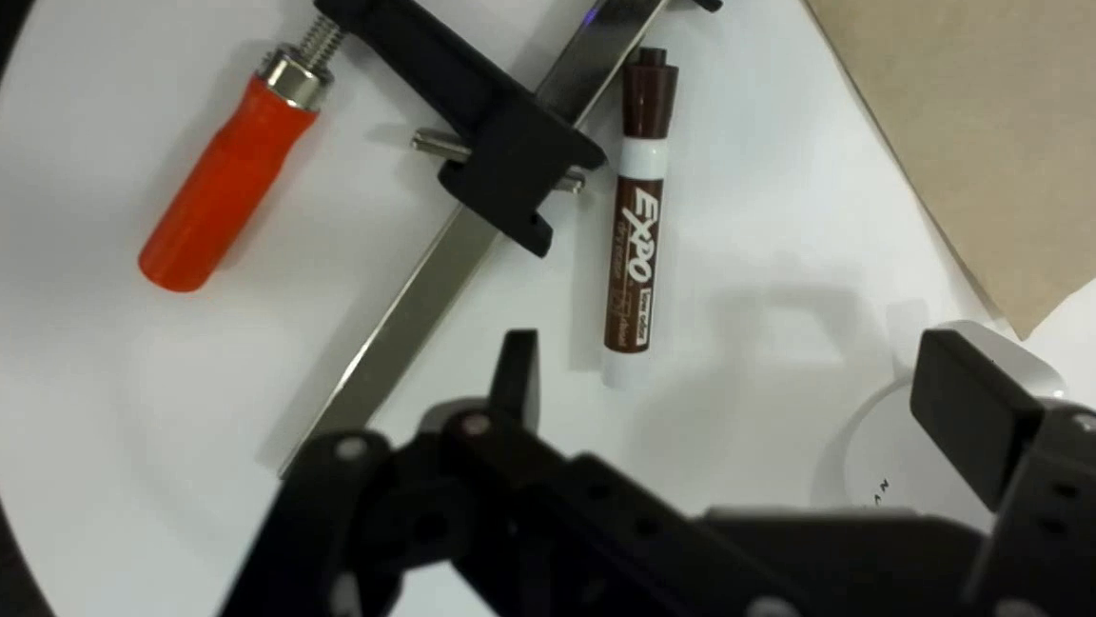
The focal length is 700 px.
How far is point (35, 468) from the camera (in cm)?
26.8
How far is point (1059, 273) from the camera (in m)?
0.261
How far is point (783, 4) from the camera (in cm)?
22.5
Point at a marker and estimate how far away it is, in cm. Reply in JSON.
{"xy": [649, 77], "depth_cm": 21.5}
